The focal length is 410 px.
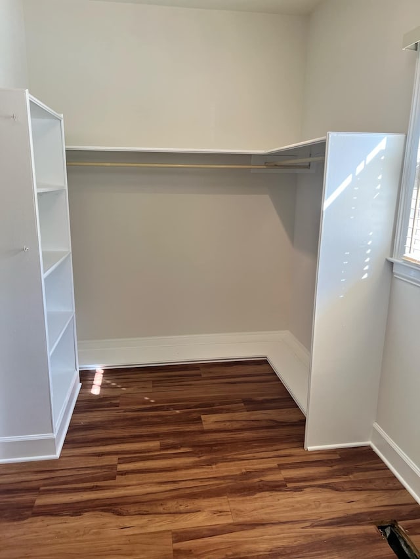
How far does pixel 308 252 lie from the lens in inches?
130

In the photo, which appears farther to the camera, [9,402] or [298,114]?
[298,114]

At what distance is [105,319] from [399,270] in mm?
2364

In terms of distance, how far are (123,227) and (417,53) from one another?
230 cm

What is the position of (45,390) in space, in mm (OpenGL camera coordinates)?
(-867, -589, -2158)

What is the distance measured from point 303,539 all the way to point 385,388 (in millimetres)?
904

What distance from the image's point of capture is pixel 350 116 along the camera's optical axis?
2594 millimetres

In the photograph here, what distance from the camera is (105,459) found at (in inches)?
88.3

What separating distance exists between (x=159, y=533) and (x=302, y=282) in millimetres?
2213

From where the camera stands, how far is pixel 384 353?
7.39 ft

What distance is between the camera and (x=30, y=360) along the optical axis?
2.12 meters

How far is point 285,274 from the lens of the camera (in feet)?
12.1

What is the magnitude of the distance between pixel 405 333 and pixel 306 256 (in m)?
1.37

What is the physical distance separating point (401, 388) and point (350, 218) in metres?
0.92

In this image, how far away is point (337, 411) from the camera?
7.59ft

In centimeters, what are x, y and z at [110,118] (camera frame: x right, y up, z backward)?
(-76, 123, -312)

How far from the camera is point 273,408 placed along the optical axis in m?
2.75

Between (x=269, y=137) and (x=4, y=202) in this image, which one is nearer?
(x=4, y=202)

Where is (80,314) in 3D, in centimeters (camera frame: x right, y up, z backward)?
(-109, -29, -345)

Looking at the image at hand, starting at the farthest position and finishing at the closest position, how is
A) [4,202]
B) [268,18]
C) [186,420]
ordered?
1. [268,18]
2. [186,420]
3. [4,202]

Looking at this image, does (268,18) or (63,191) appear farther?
(268,18)

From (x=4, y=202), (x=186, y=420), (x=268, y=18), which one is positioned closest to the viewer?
(x=4, y=202)

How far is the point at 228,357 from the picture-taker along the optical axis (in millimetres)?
3428
